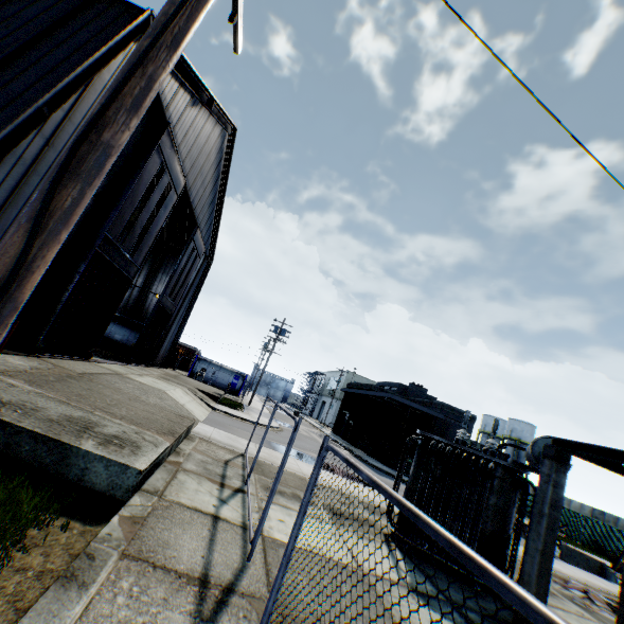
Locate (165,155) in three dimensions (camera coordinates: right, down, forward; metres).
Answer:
(-6.61, -7.08, 14.99)

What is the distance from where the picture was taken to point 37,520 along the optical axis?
421 cm

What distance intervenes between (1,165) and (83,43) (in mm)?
4062

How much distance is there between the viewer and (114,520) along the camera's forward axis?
478 cm

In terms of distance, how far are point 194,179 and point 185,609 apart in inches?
808

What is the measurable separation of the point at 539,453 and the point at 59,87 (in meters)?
14.7

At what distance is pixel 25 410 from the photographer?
609cm

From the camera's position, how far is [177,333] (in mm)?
31388

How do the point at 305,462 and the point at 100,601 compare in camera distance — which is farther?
the point at 305,462

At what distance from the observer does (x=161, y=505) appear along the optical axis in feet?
19.0

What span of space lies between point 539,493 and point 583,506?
4288 centimetres

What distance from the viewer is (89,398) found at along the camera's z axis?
348 inches

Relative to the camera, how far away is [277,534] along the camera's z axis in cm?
657

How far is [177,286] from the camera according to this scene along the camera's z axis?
82.0 feet

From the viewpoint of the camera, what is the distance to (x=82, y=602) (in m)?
3.22

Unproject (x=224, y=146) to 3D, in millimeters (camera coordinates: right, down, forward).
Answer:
(-6011, -11239, 22687)

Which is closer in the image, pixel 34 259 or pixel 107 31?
pixel 34 259

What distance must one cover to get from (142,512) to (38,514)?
4.64 ft

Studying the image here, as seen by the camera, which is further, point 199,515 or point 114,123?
point 199,515

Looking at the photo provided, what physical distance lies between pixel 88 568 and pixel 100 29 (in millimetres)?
12564

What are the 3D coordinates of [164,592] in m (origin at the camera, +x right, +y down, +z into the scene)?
(-1.66, 3.15, 3.80)

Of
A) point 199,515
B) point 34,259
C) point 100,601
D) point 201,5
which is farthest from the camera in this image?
point 199,515

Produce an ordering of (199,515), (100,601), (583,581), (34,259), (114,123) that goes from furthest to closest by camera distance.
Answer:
(583,581) → (199,515) → (100,601) → (114,123) → (34,259)
